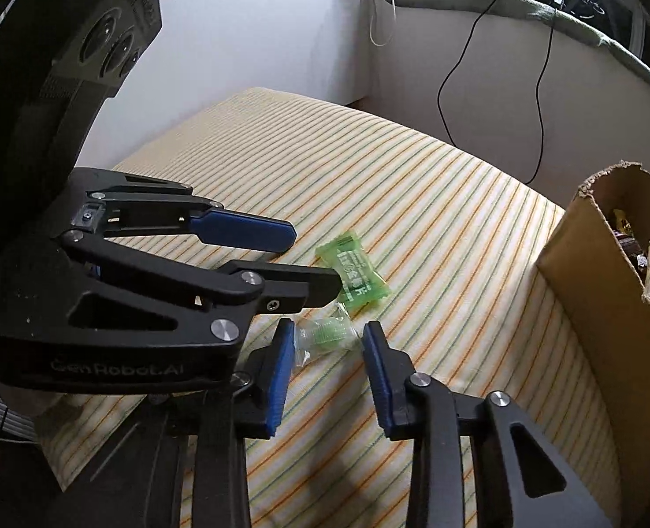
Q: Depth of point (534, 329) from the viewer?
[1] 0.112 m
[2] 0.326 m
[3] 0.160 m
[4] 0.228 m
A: [1]
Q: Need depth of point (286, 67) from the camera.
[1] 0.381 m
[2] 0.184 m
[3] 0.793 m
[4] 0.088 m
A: [1]
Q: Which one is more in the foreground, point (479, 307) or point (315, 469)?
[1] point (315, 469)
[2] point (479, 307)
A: [1]
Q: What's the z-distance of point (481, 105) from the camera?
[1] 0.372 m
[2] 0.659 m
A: [1]
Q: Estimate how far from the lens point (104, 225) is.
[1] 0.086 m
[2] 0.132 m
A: [1]
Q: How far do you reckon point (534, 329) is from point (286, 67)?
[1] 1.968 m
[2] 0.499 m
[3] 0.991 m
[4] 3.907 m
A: [2]
